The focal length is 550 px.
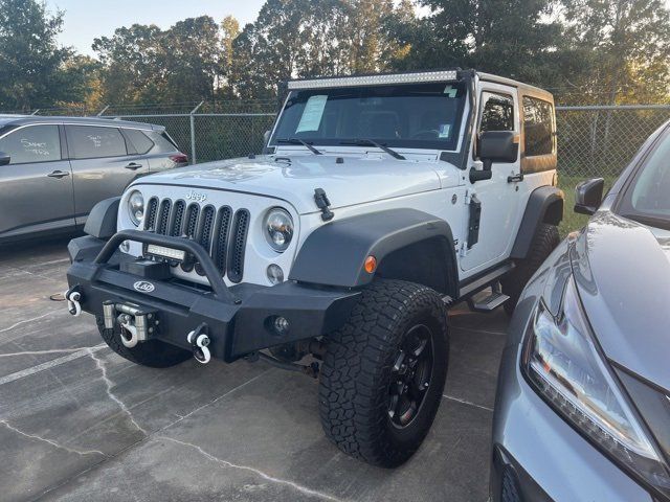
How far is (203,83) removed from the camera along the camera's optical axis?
125ft

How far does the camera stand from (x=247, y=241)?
8.30 ft

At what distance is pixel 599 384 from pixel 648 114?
30.1 ft

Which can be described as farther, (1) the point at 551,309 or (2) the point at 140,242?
(2) the point at 140,242

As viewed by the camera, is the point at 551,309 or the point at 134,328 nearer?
the point at 551,309

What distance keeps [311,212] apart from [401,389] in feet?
3.15

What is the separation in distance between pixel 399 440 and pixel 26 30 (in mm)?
27231

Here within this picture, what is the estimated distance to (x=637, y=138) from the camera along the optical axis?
29.4ft

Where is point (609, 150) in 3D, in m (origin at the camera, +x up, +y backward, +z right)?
(1.68, -9.10, 4.58)

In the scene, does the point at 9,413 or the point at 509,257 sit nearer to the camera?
the point at 9,413

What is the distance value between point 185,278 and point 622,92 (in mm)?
22577

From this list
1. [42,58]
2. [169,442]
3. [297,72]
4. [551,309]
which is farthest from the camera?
[297,72]

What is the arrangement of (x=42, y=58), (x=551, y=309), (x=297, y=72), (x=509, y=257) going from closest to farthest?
(x=551, y=309) < (x=509, y=257) < (x=42, y=58) < (x=297, y=72)

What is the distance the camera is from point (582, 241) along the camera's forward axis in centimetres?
210

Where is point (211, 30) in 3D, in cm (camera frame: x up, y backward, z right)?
(1719, -4259, -960)

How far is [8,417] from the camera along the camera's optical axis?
10.1ft

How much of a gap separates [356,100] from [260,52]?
37492 mm

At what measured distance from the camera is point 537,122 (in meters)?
4.67

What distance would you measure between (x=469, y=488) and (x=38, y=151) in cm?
615

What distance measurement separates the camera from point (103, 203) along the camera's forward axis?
132 inches

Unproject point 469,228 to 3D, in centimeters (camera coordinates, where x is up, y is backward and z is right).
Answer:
(15, -354, 87)

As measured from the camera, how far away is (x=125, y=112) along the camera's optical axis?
2234 centimetres

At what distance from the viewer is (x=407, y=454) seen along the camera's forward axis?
2615 millimetres
